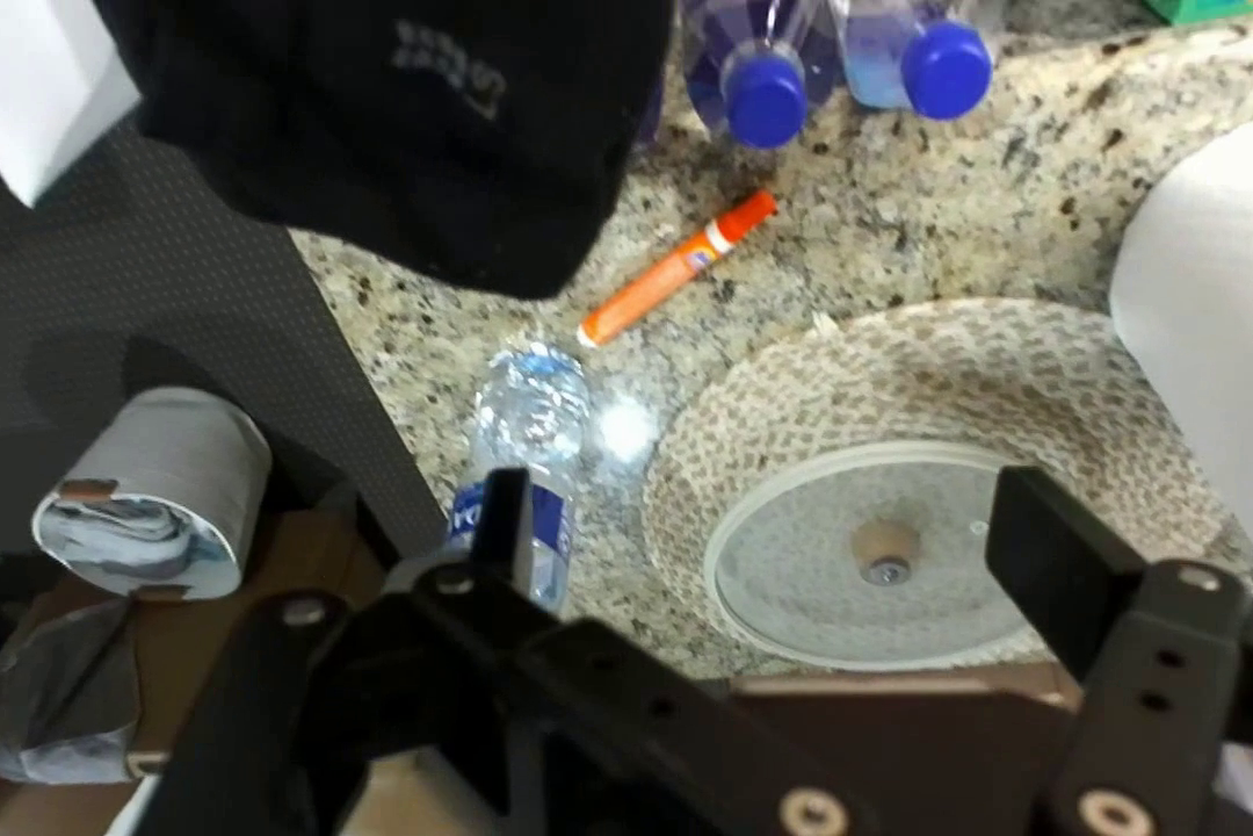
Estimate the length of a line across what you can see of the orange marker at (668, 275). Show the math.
True size ≈ 12.9 cm
Edges: (581, 341), (772, 197)
Apparent size = sqrt((772 - 581)^2 + (341 - 197)^2) = 239 px
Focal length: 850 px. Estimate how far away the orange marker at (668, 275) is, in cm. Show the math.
Distance = focal length * true size / apparent size = 850 * 12.9 / 239 = 45.9 cm
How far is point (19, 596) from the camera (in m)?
2.558
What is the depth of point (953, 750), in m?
0.088
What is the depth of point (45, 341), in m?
1.840
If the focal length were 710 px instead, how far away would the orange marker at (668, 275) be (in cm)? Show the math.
Distance = focal length * true size / apparent size = 710 * 12.9 / 239 = 38.3 cm
